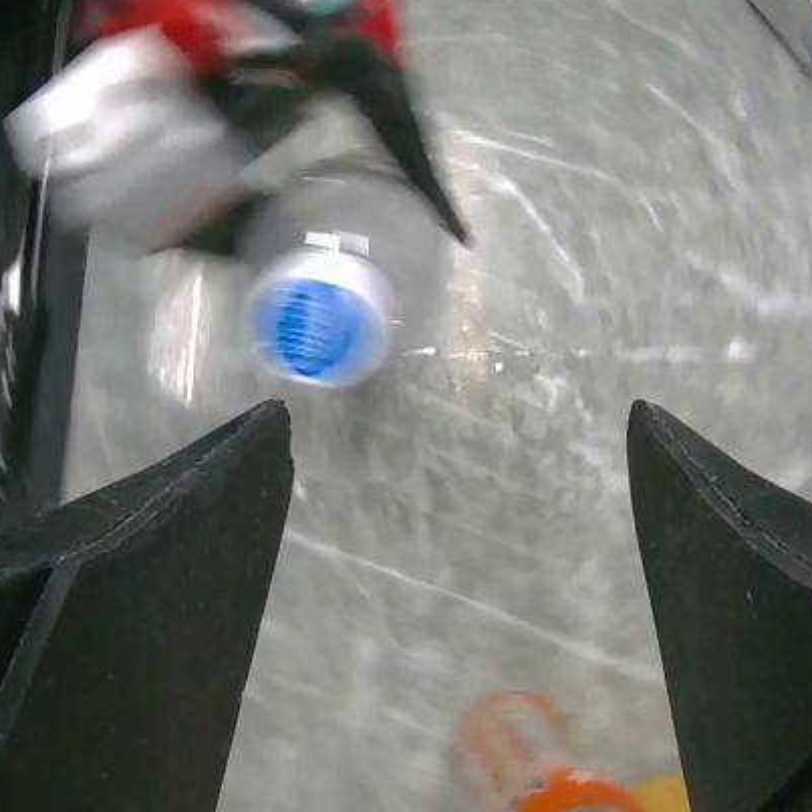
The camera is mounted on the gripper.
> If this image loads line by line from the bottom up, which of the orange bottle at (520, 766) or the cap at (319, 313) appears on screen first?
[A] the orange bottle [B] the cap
[A]
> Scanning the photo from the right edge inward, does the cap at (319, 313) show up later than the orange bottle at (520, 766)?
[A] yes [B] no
[A]
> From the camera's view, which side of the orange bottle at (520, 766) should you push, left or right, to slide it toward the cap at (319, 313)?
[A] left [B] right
[B]
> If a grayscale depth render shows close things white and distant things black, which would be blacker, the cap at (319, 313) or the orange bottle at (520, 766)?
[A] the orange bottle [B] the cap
[A]
